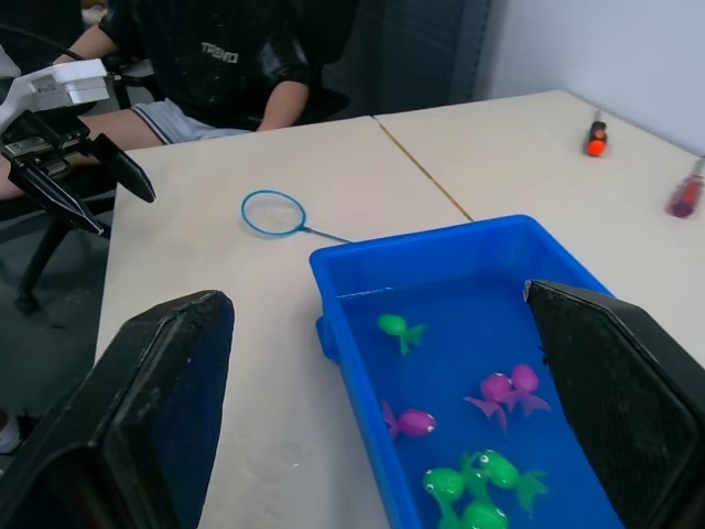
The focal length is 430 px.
> How far does the toy fish at pixel (496, 388) sit from the person at pixel (220, 56)? Use a full sentence.
Taking depth into account, the person at pixel (220, 56) and the toy fish at pixel (496, 388) are 90 centimetres apart.
> Please determine whether the toy fish at pixel (496, 388) is closer to the camera than the person at pixel (220, 56). (yes/no)
Yes
> What's the z-distance of the spot at (683, 212) from the camera? Use a full sentence.
From the lens, the spot at (683, 212) is about 48 centimetres away.
